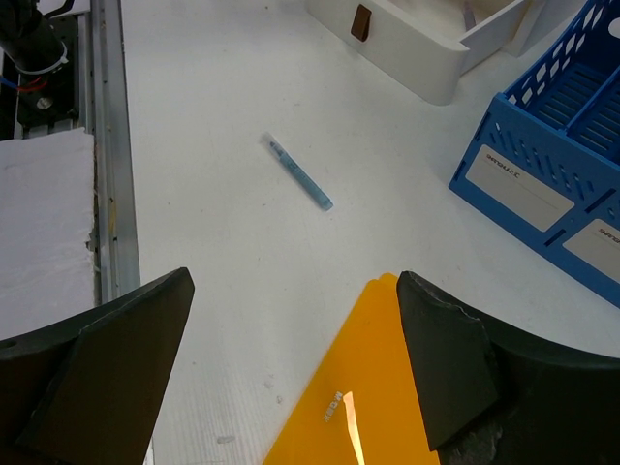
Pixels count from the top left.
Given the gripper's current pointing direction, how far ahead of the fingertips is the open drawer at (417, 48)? ~344 mm
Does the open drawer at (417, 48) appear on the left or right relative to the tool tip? right
